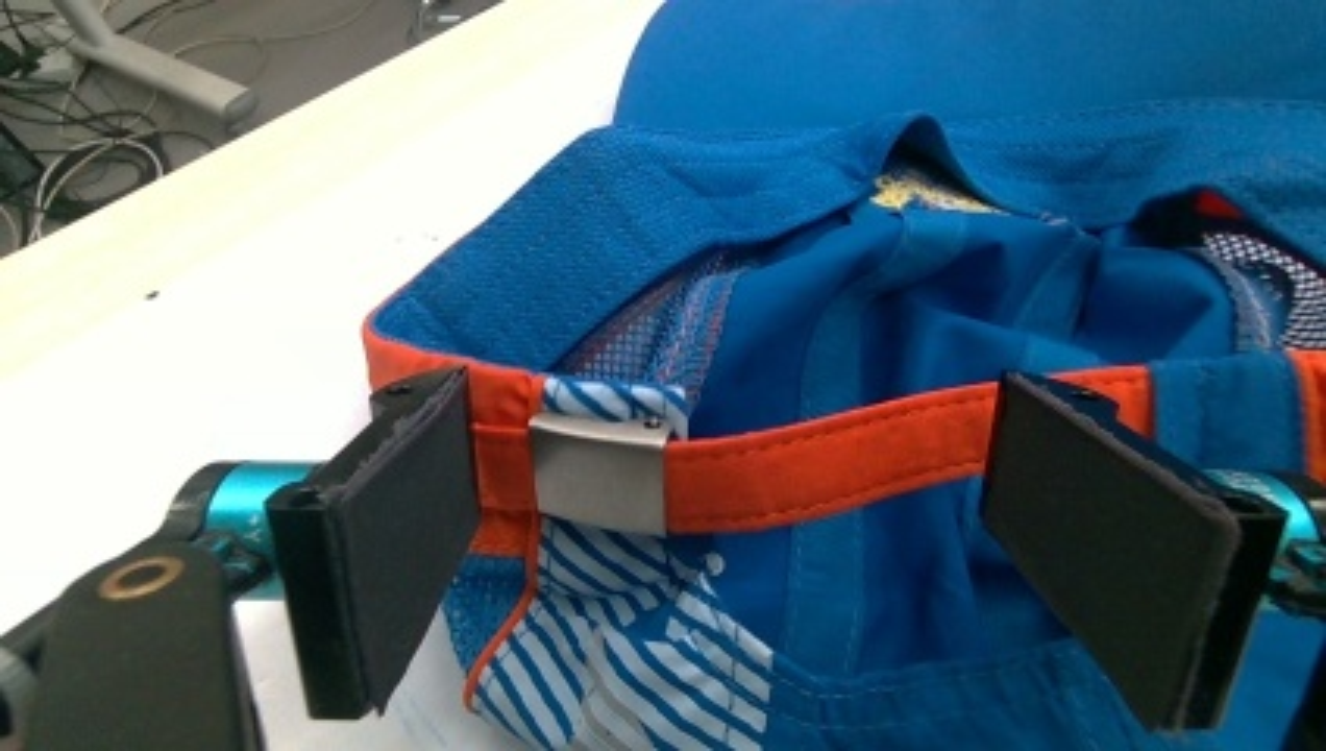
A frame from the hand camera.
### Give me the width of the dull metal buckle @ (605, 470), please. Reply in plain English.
The real width of the dull metal buckle @ (605, 470) is roughly 18 millimetres.

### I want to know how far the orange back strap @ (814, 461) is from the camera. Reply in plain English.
The orange back strap @ (814, 461) has a depth from the camera of 95 millimetres.

